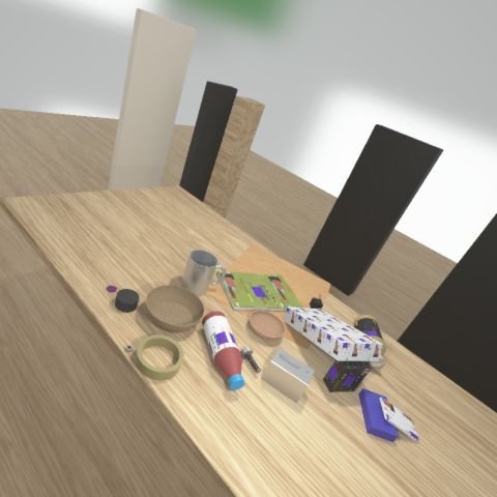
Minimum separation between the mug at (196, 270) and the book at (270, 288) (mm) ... 27
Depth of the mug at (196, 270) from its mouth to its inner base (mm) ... 88
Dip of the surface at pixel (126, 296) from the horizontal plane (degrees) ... 1
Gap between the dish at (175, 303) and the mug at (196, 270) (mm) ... 37
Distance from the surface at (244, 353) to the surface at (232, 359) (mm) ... 73
